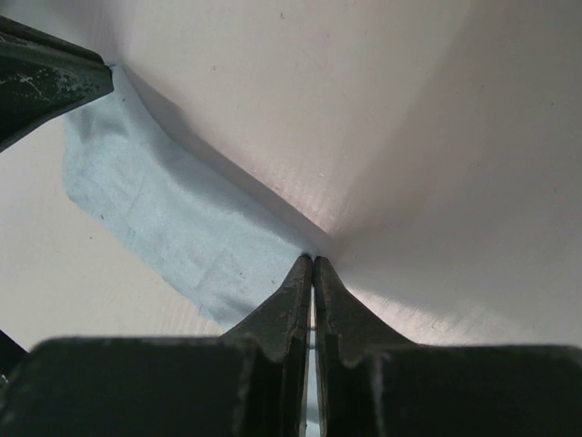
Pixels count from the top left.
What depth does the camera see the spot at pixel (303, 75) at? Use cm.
Approx. 13.2 centimeters.
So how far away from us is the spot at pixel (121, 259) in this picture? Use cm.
Approx. 20.1 centimeters.
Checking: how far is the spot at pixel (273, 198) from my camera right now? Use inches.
Approx. 6.0 inches.
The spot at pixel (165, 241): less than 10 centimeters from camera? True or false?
False.
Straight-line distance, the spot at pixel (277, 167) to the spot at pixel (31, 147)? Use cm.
Approx. 14.0 centimeters.
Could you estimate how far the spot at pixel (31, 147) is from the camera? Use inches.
Approx. 8.1 inches.
